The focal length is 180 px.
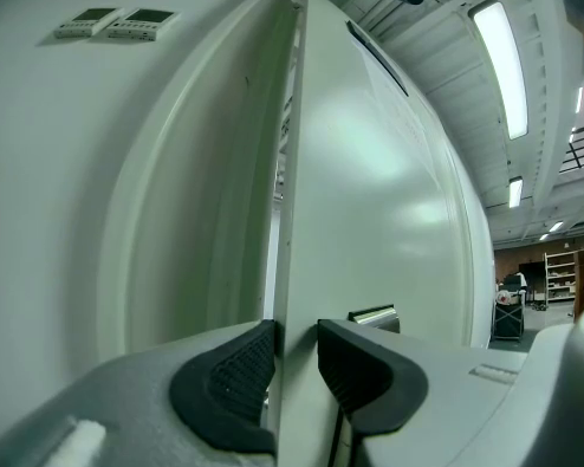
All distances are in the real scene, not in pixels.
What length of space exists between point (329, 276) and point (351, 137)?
12.5cm

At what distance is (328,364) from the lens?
0.304 feet

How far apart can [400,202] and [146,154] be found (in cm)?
23.8

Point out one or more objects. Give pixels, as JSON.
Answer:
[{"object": "white wall", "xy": [90, 173]}]

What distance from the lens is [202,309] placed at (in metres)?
0.11

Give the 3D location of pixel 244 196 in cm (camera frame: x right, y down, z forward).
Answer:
(-3.9, -3.0, 14.0)

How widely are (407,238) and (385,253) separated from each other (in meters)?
0.05

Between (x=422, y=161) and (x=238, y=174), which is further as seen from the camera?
(x=422, y=161)

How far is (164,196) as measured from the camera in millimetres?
109

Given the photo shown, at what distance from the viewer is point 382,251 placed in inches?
5.72

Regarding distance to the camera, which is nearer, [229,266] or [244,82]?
[229,266]

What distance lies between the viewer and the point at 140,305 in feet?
0.29

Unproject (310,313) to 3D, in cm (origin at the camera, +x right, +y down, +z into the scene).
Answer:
(1.2, 5.1, 10.7)

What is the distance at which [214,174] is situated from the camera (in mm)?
132

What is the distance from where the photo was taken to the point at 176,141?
11.6 cm

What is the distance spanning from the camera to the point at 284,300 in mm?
103

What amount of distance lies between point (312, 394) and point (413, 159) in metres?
0.33

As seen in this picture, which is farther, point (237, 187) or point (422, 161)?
point (422, 161)
